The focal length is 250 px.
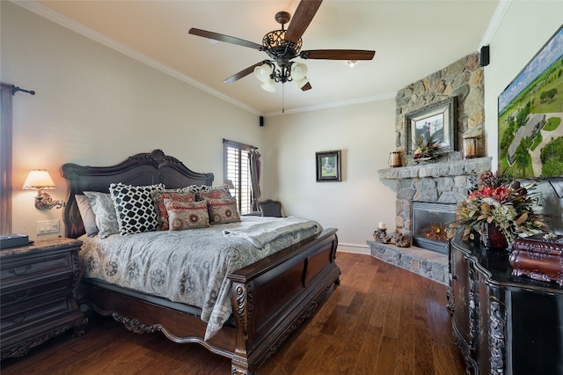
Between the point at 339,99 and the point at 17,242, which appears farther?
the point at 339,99

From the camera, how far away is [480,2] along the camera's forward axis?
227cm

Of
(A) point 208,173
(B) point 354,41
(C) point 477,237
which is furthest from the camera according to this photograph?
(A) point 208,173

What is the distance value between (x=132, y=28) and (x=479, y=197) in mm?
3547

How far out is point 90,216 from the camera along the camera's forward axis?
2.47 metres

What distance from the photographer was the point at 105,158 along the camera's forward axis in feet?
9.40

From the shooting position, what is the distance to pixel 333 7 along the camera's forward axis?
2.32 m

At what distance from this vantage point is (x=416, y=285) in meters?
3.20

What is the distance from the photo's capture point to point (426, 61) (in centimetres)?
338

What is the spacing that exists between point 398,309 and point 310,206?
9.59ft

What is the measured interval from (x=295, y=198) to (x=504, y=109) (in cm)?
382

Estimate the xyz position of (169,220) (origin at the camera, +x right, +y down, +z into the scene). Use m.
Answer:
(-1.13, 0.33, 2.52)

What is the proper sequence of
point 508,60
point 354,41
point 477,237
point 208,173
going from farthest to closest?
point 208,173
point 354,41
point 508,60
point 477,237

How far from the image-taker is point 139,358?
187 centimetres

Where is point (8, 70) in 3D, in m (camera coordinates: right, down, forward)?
(-2.36, -1.01, 2.15)

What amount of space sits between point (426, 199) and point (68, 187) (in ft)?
15.3

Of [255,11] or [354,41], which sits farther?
[354,41]

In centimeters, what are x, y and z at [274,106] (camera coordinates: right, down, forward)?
(-14, -170, 527)

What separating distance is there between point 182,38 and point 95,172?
5.84 ft

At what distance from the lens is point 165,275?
185 cm

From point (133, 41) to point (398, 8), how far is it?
9.44ft

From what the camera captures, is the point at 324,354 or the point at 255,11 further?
the point at 255,11

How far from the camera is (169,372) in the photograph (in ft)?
5.64
